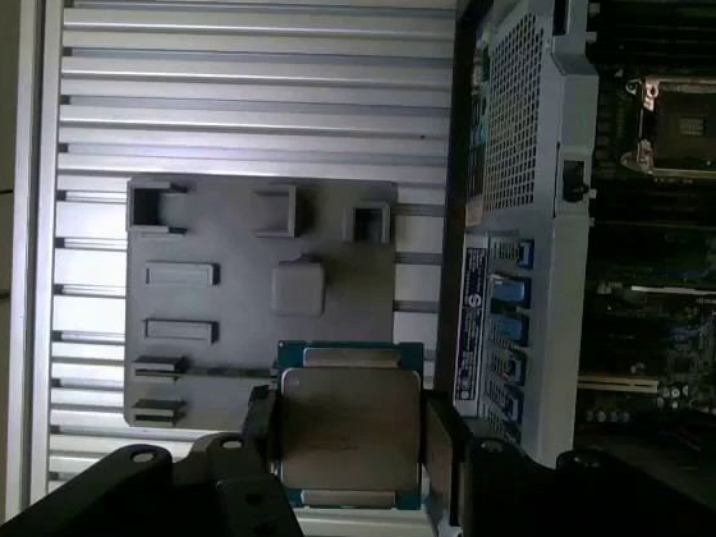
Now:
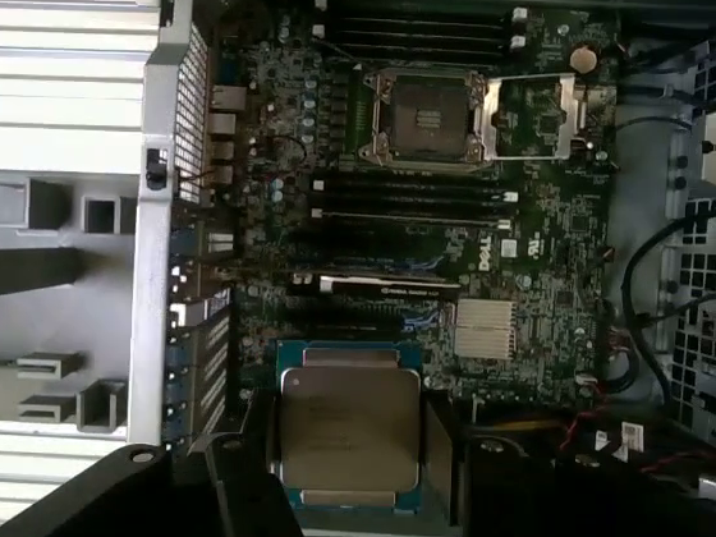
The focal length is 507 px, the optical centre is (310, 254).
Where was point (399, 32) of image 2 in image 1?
[662, 38]
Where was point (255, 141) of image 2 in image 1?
hidden
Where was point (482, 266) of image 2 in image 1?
out of view
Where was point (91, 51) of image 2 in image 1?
[332, 56]
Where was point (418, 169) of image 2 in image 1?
[680, 177]
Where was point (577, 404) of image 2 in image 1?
out of view
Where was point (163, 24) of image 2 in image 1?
[557, 33]
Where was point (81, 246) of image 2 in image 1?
[322, 254]
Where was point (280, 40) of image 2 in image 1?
hidden
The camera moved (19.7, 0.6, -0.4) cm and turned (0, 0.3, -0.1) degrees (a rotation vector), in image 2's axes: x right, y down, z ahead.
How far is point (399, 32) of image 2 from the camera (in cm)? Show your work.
In image 1: (662, 38)
Lens distortion: small
Corrected for the turn = (662, 38) rotated by (0, -0.3, 0.1) degrees = (658, 39)
Disparity in x = 658 - 399 = 259 px
Pixels from centre = 658 - 310 = 348 px
Depth = (focal length * move right - pixels from centre * move ahead) / disparity = (507 * 19.7 - 348 * (-0.4)) / 259 = (9987.9 - (-139.2)) / 259 = 10127.1 / 259 = 39.1 cm
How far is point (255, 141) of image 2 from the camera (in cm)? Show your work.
In image 1: hidden, so can't triangulate
Depth by eye: about 38.0 cm
